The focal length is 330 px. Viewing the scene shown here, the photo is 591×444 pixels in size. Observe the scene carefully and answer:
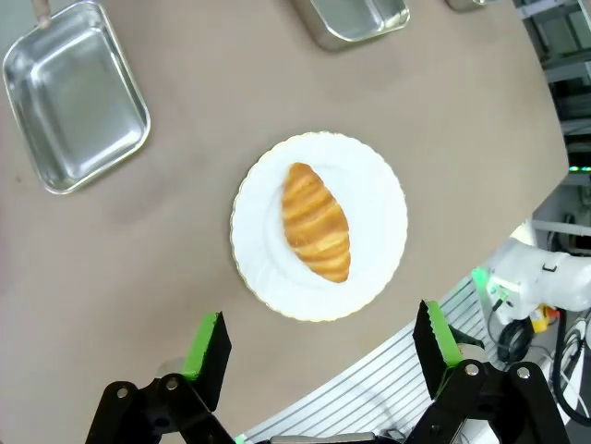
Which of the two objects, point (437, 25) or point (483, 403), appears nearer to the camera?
point (483, 403)

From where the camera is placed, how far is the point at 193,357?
4.34 inches

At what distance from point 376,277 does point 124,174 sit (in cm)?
32.6

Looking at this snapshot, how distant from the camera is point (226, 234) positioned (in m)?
0.368

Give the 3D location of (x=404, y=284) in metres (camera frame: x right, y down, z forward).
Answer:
(0.152, 0.080, 0.448)

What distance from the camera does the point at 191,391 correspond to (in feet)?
0.297

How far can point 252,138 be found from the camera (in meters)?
0.364

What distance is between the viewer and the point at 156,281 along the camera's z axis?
34.9cm

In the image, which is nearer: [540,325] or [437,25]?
[437,25]

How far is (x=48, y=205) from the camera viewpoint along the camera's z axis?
30.1cm

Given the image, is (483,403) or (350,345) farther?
(350,345)

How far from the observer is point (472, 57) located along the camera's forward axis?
44.6 centimetres

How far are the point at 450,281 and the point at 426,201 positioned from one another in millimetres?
137

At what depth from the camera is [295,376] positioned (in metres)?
0.415

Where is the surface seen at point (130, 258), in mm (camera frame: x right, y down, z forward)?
(-182, 35, 338)

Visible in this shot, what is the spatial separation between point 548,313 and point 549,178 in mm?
387

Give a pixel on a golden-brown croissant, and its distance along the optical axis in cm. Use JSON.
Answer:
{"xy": [316, 223], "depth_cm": 36.0}

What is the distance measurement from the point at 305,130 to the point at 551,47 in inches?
101.65
